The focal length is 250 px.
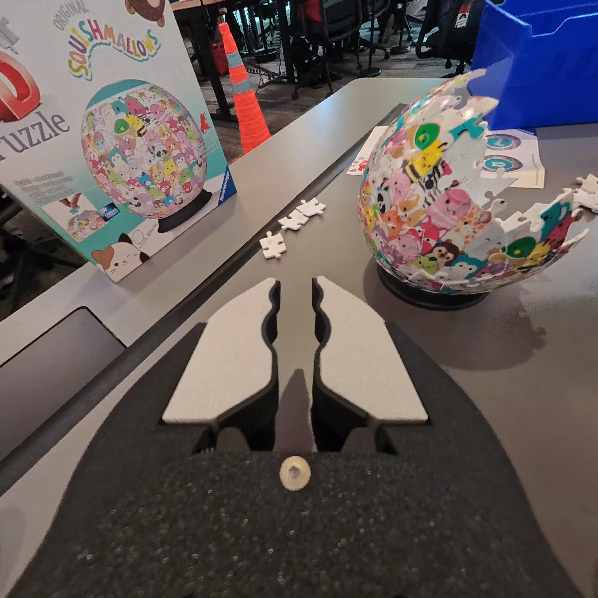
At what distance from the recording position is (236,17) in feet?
13.12

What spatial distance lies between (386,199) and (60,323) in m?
0.32

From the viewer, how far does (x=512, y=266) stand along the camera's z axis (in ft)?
0.42

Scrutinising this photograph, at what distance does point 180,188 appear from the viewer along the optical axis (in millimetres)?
285

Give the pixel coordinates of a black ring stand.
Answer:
(430, 295)

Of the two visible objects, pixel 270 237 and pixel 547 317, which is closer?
pixel 547 317

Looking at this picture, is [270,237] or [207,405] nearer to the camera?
[207,405]

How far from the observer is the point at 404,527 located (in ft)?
0.14

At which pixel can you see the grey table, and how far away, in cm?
[336, 262], 24.3 cm

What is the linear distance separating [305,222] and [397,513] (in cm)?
26.9

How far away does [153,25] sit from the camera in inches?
8.24

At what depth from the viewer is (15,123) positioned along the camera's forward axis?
0.570ft

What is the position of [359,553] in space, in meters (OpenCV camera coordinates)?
(0.010, 0.040, 0.040)

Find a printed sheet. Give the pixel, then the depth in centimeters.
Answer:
(517, 161), 29.3 centimeters

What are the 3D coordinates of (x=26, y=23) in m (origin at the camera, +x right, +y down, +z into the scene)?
(-0.175, -0.177, 0.161)

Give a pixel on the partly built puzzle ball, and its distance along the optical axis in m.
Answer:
(430, 206), 0.120 m

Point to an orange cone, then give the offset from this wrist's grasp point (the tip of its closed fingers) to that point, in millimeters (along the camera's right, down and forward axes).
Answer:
[245,93], offset (-314, -1209, 1348)

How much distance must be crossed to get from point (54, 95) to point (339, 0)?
9.618 feet

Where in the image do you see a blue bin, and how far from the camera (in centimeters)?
(544,65), 28.0 centimeters

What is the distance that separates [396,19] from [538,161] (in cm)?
460.0

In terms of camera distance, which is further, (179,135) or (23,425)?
(179,135)

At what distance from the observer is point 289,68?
107.52 inches

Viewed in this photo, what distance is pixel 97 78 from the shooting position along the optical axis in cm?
19.6
